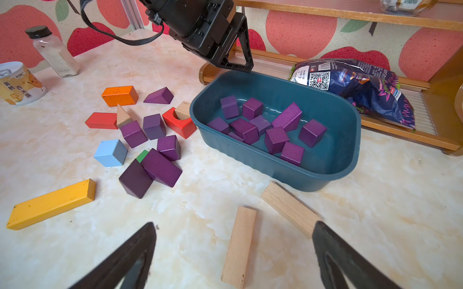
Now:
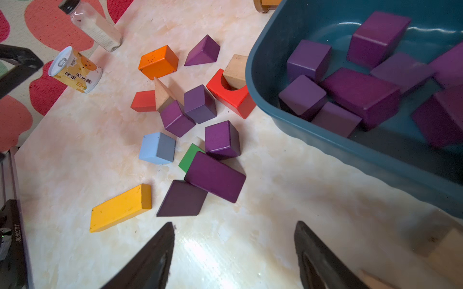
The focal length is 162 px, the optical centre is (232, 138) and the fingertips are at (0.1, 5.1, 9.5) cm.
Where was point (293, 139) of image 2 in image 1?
[213, 150]
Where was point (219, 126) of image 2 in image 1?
[168, 137]
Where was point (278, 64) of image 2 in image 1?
[208, 110]
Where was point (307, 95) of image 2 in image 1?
[220, 125]
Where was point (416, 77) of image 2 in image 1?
[264, 125]
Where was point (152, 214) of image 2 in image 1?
[94, 204]
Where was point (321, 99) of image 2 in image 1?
[227, 128]
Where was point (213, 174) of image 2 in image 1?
[160, 165]
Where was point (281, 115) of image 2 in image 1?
[210, 129]
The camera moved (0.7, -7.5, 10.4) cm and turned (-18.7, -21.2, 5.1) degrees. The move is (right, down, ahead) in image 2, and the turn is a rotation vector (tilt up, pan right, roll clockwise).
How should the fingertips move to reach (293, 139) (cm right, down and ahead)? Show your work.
In image 1: (213, 150)
Lens distortion: small
With the camera's turn undone = (213, 150) rotated by (18.7, 21.2, -5.1) degrees = (273, 94)
Parallax in y = 94 - 139 = -45 px
Pixels from centre = 94 - 138 = -44 px
Depth = (focal length * move down - pixels from centre * move ahead) / parallax = (162 * (-7.5) - (-44) * 10.4) / (-45) = (-1215 - (-457.6)) / (-45) = -757.4 / (-45) = 16.8 cm
Right of the camera = (x - centre x) * depth / focal length = (293 - 232) * 16.8 / 162 = 6.3 cm
Down from the camera = (y - centre y) * depth / focal length = (139 - 138) * 16.8 / 162 = 0.1 cm
Offset = (right, down, depth) - fingertips = (6.3, 0.1, 16.8) - (0.1, 5.1, 9.5) = (6.2, -5.0, 7.3) cm
Would the fingertips close on that exact spot? no
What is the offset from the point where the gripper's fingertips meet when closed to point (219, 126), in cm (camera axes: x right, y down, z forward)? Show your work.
In image 1: (168, 137)
Lens distortion: small
With the camera's turn undone = (168, 137) rotated by (18.7, 21.2, -5.1) degrees = (228, 87)
Parallax in y = 87 - 126 = -39 px
Pixels from centre = 87 - 138 = -51 px
Depth = (focal length * move down - pixels from centre * move ahead) / parallax = (162 * (-7.5) - (-51) * 10.4) / (-39) = (-1215 - (-530.4)) / (-39) = -684.6 / (-39) = 17.6 cm
Right of the camera = (x - centre x) * depth / focal length = (219 - 232) * 17.6 / 162 = -1.4 cm
Down from the camera = (y - centre y) * depth / focal length = (126 - 138) * 17.6 / 162 = -1.3 cm
Offset = (right, down, depth) - fingertips = (-1.4, -1.3, 17.6) - (0.1, 5.1, 9.5) = (-1.5, -6.4, 8.1) cm
Would the fingertips close on that exact spot? no
